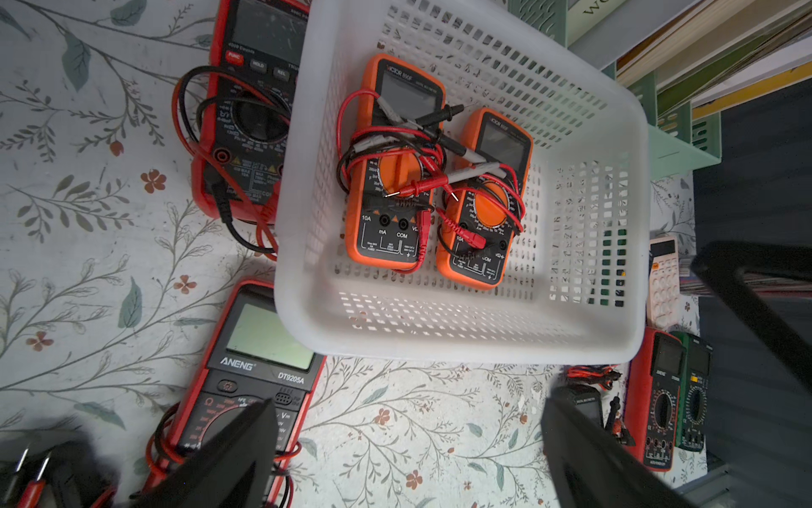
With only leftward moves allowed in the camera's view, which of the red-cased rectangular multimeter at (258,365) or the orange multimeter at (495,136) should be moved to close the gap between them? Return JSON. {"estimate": "the orange multimeter"}
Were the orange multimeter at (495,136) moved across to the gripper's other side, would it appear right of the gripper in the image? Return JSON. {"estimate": "no"}
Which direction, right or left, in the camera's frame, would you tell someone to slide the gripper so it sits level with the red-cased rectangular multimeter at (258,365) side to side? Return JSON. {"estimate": "left"}
